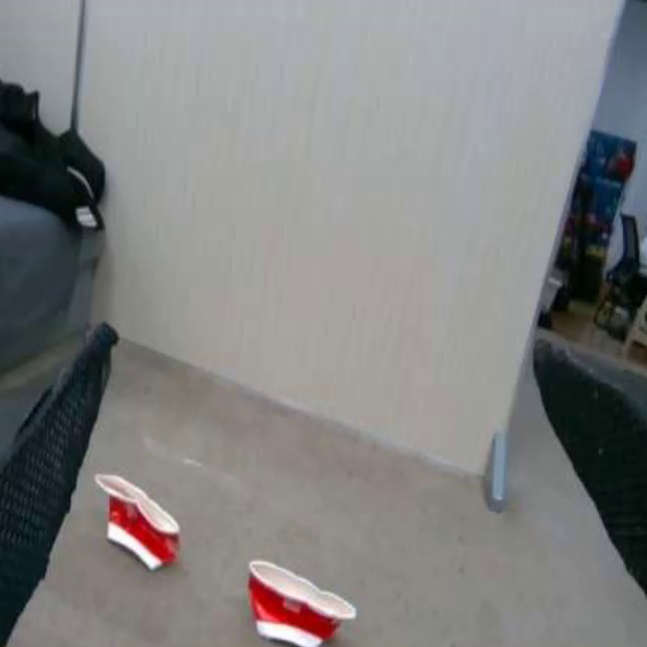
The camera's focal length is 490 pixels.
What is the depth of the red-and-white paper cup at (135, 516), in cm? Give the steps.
Actual span: about 8.9 cm
Edge pixels: (117, 543), (149, 497)
Span in the image = sqrt((149 - 117)^2 + (543 - 497)^2) = 56 px
Distance from the camera = focal length * actual span / span in the image = 490 * 8.9 / 56 = 77.9 cm
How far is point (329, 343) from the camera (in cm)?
134.8
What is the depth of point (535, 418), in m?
1.911
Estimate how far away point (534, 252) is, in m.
1.214
